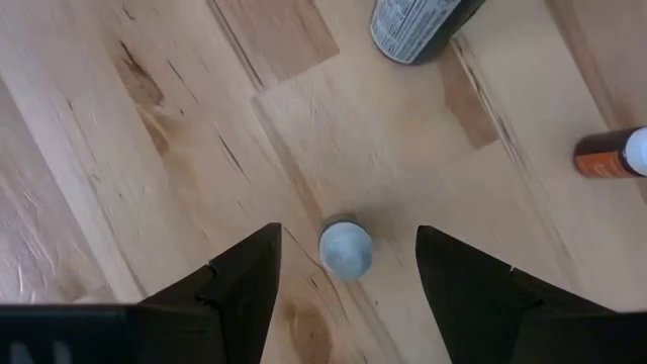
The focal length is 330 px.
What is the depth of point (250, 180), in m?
0.137
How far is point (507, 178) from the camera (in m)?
0.138
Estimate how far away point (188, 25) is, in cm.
13.7
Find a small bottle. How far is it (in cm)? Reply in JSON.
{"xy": [610, 157], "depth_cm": 12.0}
